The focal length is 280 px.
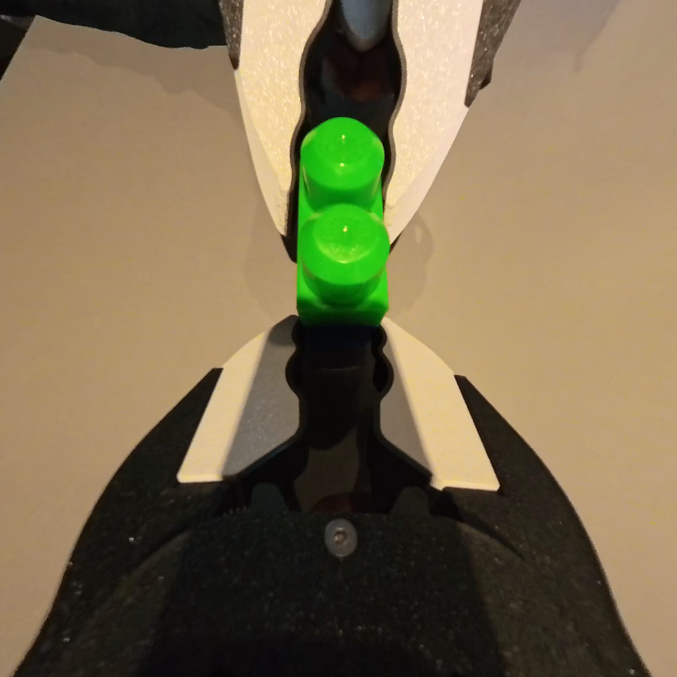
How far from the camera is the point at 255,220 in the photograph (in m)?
0.17

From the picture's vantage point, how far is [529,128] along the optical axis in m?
0.18

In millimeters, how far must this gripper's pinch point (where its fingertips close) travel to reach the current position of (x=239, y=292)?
59

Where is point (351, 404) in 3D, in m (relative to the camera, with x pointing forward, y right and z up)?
(0.144, 0.007, -0.034)

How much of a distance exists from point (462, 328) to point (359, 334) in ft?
0.23

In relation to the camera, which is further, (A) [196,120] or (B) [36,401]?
(A) [196,120]

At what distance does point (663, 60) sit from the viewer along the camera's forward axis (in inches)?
7.71

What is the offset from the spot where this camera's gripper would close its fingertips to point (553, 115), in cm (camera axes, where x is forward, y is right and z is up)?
(4.3, 14.1, 13.5)

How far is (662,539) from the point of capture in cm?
12.7

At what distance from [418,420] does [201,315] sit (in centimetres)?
13.0

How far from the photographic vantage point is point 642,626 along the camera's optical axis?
11.9 cm

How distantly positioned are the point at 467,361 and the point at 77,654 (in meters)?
0.15

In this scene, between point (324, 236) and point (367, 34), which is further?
point (367, 34)

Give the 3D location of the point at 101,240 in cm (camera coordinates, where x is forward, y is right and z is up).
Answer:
(16.8, -14.0, 5.8)

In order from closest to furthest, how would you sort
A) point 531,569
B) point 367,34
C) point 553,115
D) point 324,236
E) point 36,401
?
point 531,569, point 324,236, point 367,34, point 36,401, point 553,115

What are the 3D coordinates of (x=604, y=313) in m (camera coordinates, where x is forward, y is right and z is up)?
(0.153, 0.143, 0.013)

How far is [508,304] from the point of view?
0.509ft

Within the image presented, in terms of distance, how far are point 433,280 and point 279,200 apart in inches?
3.64

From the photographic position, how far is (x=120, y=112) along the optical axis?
191 millimetres

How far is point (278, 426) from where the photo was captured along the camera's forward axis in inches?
2.85

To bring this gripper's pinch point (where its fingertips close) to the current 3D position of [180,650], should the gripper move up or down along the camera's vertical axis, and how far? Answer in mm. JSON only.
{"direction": "down", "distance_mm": 52}

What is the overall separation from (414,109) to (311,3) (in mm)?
45

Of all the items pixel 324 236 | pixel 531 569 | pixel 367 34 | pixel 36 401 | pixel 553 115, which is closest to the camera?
pixel 531 569

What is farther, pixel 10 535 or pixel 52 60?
pixel 52 60

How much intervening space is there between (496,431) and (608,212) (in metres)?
0.18

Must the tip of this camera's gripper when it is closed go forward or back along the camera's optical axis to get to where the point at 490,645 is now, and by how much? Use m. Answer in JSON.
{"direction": "back", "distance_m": 0.105}

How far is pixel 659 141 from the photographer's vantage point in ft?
0.59
